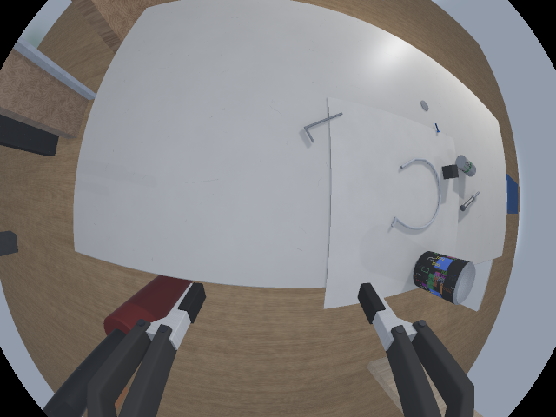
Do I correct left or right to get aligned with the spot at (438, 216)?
right
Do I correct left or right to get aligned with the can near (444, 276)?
right
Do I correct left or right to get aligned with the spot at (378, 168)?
right
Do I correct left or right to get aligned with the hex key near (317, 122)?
right
